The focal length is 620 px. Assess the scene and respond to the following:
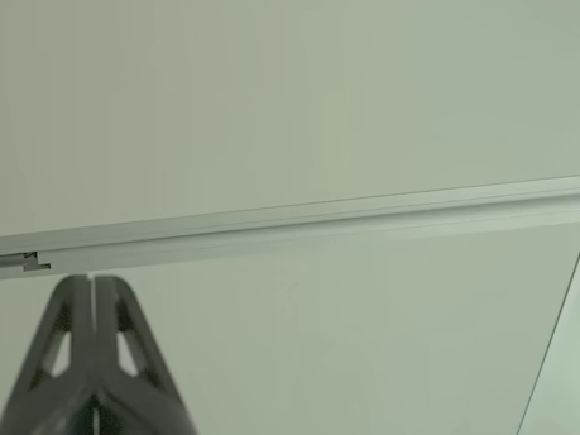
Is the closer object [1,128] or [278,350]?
[1,128]

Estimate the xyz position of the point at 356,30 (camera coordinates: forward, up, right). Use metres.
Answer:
(0.486, 0.137, 0.047)

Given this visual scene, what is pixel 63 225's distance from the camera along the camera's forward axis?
48.3cm

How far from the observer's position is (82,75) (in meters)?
0.44

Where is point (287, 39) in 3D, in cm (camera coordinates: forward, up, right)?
(47.6, 13.1, -0.2)

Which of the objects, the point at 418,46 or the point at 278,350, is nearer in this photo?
the point at 418,46

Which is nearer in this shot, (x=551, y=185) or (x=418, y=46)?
(x=418, y=46)

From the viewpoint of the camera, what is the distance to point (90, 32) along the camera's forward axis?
1.407 feet

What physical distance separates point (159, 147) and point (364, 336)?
29.1 cm

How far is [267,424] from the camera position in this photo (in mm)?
673

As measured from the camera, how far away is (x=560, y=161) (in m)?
0.61

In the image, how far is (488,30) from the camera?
1.691 feet

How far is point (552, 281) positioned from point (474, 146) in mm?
194

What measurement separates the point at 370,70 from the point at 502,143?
0.14 m

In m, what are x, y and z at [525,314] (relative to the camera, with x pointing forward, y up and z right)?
(0.701, -0.095, 0.222)

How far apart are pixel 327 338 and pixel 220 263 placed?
0.451 ft

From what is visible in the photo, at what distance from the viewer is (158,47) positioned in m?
0.45

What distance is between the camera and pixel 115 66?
44.3cm

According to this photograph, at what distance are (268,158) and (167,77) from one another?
109 mm

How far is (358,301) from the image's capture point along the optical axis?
2.041 feet

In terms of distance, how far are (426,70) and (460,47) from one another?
0.03 meters
